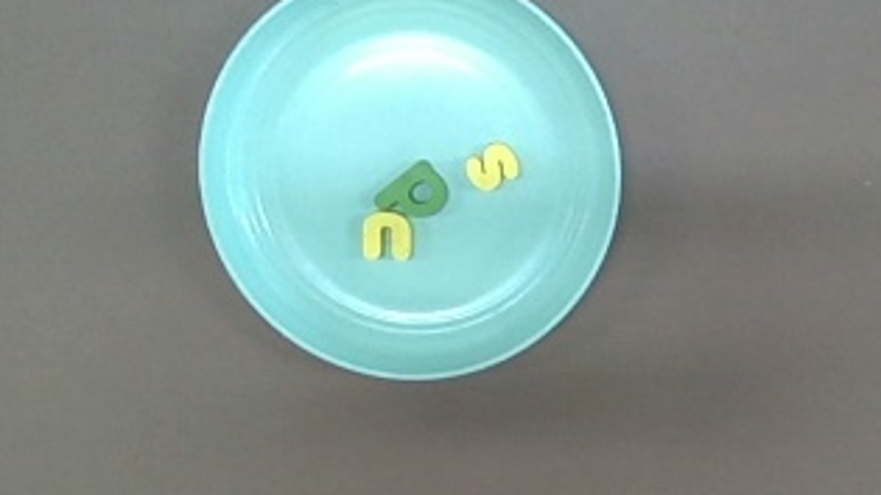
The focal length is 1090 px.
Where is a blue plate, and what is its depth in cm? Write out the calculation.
Pixel: (412, 149)
Opposite edges: (212, 236), (605, 105)
Size in pixels = √((605 - 212)² + (236 - 105)²) = 414 px
Actual size ≈ 19.7 cm
Distance from the camera = focal length × actual size / size in pixels = 1090 × 19.7 / 414 = 51.9 cm
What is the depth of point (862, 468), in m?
0.579
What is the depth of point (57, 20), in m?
0.514
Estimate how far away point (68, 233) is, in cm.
53.9
